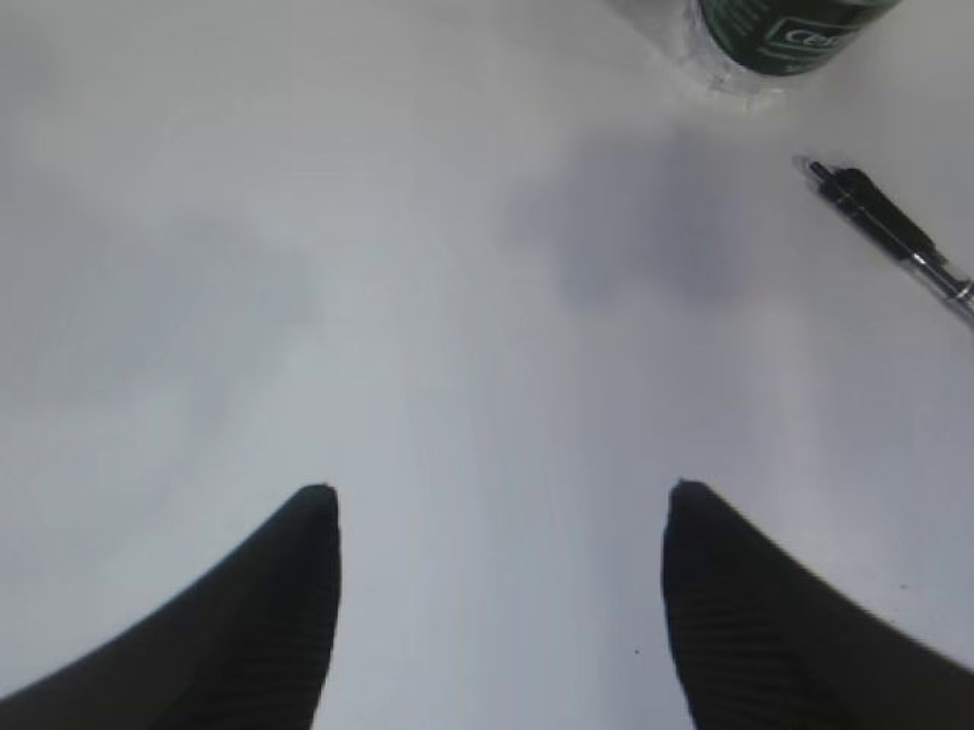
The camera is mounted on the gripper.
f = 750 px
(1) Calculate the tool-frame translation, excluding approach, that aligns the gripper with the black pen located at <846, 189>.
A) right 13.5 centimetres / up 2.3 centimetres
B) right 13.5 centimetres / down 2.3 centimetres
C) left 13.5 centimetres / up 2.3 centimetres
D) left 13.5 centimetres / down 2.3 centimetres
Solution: A)
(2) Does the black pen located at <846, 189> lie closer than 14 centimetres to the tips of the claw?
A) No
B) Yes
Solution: A)
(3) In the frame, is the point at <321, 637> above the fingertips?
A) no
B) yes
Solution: A)
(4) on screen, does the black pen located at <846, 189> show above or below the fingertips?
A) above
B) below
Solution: A)
